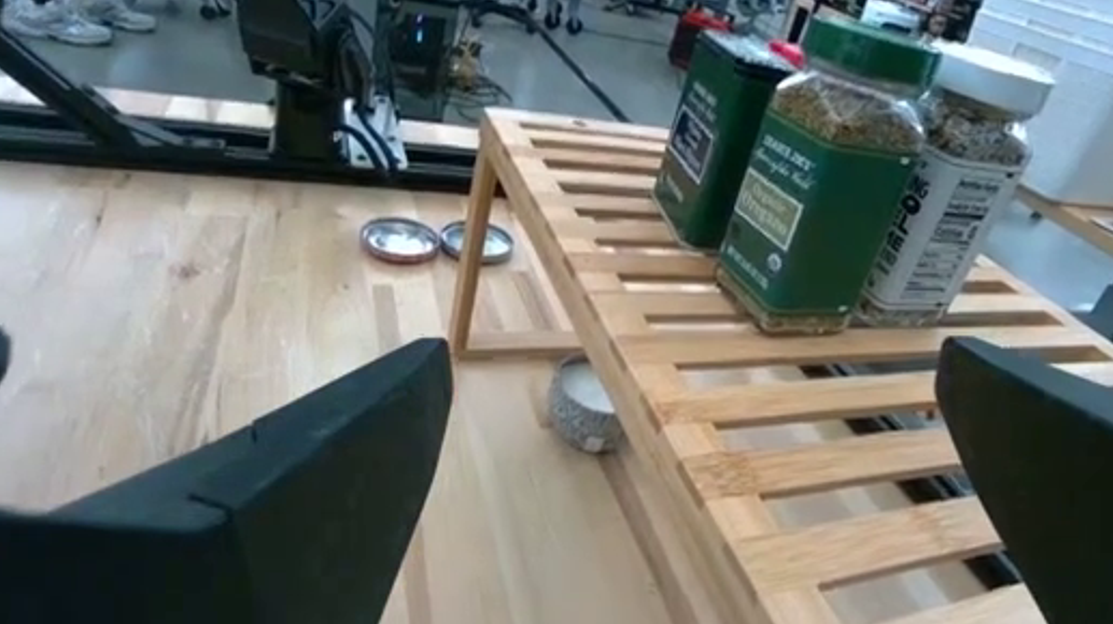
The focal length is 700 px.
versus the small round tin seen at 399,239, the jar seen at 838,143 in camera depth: closer
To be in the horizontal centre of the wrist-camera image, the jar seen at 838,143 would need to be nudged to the left.
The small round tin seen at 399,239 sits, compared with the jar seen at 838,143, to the left in the photo.
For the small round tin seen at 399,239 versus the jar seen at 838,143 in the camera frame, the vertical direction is down.
